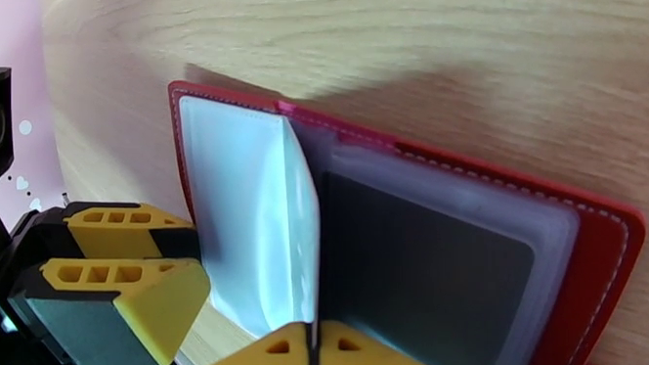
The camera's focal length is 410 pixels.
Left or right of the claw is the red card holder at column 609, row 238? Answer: Right.
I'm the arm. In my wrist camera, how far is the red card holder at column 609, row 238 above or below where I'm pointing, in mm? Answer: 40 millimeters up.
